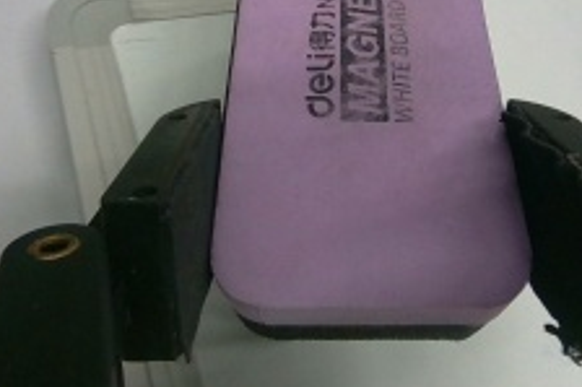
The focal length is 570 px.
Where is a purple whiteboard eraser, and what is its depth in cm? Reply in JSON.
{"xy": [372, 248], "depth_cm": 8.1}
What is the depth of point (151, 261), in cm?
6.9
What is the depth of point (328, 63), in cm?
9.5
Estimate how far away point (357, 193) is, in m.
0.084
